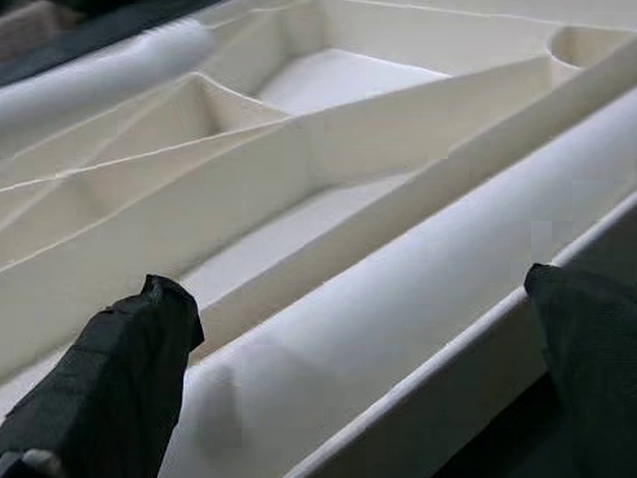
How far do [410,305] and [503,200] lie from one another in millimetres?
37

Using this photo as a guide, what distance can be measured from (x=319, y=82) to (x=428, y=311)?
0.21m

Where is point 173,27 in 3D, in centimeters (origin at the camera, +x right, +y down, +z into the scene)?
(-7.7, -11.2, 28.4)

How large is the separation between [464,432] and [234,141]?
126 millimetres

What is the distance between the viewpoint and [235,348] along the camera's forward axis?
111 mm

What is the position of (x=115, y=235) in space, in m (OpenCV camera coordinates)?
(-0.066, -0.001, 0.175)

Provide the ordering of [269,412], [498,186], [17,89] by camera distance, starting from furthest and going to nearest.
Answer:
[17,89], [498,186], [269,412]

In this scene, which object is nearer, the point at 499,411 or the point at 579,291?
the point at 579,291

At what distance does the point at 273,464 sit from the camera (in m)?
0.09

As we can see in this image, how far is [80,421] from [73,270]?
0.12 metres

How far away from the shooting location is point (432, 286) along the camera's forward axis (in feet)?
0.37

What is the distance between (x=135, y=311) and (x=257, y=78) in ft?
0.82

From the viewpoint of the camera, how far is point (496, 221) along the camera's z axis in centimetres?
12.1

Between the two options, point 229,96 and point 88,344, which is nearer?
point 88,344

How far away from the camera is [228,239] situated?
19.4 cm

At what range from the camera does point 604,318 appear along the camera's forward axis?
0.08 metres

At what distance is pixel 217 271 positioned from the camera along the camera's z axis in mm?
184

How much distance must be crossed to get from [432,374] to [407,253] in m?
0.03

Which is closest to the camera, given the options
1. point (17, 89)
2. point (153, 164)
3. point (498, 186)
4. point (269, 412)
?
point (269, 412)

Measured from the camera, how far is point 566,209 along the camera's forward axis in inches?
4.83

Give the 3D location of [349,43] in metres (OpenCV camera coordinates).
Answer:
(0.019, -0.118, 0.320)

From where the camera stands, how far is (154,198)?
17.8cm

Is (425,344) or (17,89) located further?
(17,89)
